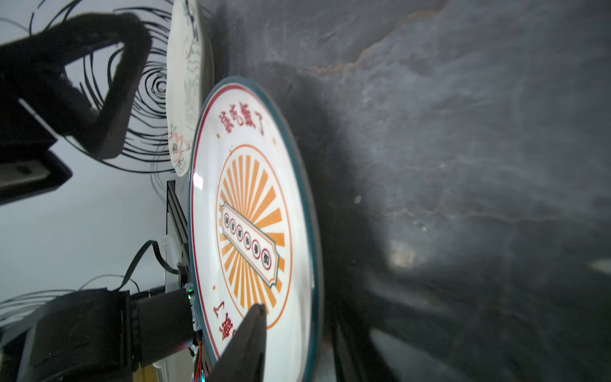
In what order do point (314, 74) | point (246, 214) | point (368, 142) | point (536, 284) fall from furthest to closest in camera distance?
point (246, 214), point (314, 74), point (368, 142), point (536, 284)

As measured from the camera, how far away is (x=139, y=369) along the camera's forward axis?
21.7cm

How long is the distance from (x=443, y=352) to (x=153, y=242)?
0.578 m

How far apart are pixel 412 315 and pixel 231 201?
0.472 feet

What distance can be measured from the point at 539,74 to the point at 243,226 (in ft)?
0.512

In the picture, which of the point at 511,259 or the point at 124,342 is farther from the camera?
the point at 124,342

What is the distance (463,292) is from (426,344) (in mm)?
22

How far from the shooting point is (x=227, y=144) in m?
0.173

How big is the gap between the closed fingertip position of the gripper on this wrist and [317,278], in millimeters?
31

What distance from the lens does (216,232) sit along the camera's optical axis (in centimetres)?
20.7

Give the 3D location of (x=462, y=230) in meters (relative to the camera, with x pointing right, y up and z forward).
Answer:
(0.047, -0.011, 0.061)

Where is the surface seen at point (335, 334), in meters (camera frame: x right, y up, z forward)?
(0.016, -0.059, 0.093)

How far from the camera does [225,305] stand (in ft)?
0.614

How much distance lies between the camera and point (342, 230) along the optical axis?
0.314ft

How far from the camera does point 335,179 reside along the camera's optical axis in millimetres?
98

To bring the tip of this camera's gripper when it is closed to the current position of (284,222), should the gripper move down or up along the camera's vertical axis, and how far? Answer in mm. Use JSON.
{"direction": "up", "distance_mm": 34}

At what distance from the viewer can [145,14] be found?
36.8 cm

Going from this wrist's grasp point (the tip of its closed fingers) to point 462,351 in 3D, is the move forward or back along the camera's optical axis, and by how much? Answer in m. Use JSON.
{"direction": "back", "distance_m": 0.033}

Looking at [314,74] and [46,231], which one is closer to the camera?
[314,74]

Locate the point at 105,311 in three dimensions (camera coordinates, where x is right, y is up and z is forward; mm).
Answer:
(-192, -112, 211)

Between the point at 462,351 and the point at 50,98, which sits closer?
the point at 462,351

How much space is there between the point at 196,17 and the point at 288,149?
0.631 ft

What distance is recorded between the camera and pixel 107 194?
0.433m

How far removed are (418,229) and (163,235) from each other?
1.965 feet

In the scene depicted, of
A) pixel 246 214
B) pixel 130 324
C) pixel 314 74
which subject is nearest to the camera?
pixel 314 74

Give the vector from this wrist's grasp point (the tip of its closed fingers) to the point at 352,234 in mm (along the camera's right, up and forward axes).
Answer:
(22, 33, -3)

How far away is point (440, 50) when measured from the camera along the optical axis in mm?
64
